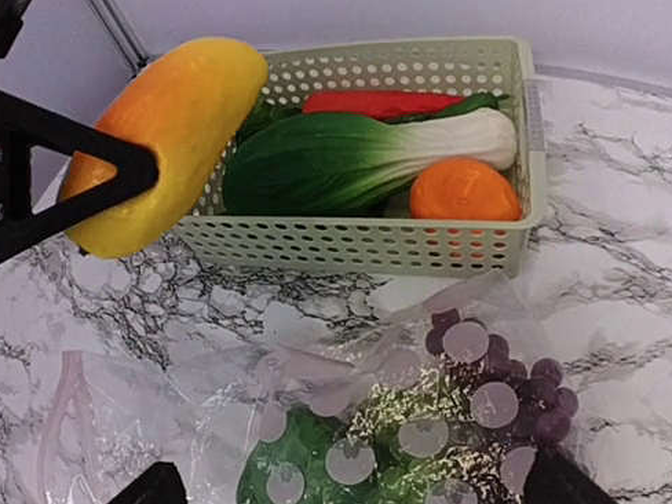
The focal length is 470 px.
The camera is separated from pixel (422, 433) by 23 cm.
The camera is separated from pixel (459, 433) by 23 cm.
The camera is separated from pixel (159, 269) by 44 cm.
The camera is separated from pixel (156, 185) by 18 cm.
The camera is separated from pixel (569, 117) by 41 cm.
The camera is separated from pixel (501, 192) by 31 cm.
